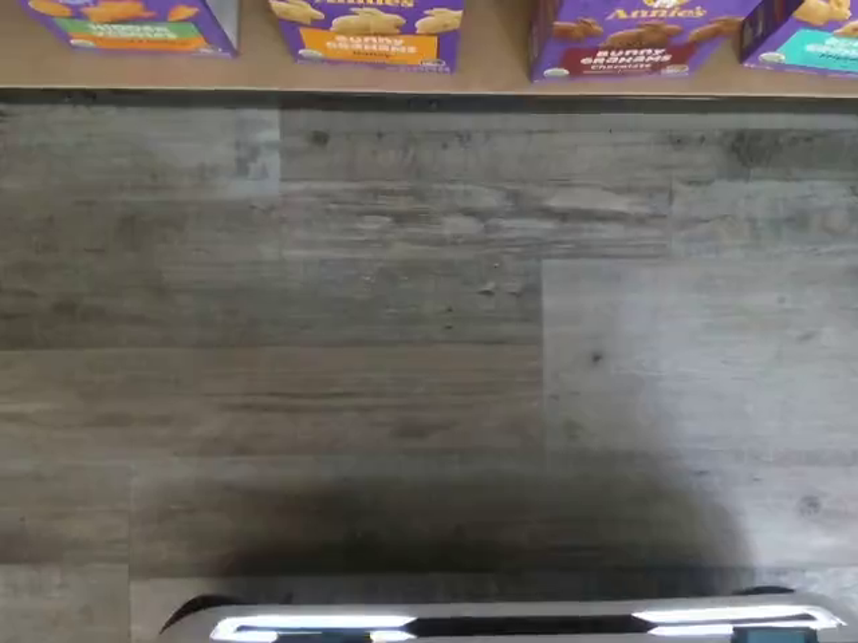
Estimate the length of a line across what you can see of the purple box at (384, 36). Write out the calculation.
Physical size ≈ 13.6 cm
Edges: (284, 36), (459, 36)
Size in pixels = 459 − 284 = 175 px
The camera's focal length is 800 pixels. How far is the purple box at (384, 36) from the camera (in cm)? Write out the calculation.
Depth = focal length × physical size / size in pixels = 800 × 13.6 / 175 = 62.2 cm
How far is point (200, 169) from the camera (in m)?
0.763
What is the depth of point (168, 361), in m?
0.759
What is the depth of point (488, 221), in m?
0.770
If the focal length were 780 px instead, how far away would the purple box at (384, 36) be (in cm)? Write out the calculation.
Depth = focal length × physical size / size in pixels = 780 × 13.6 / 175 = 60.6 cm
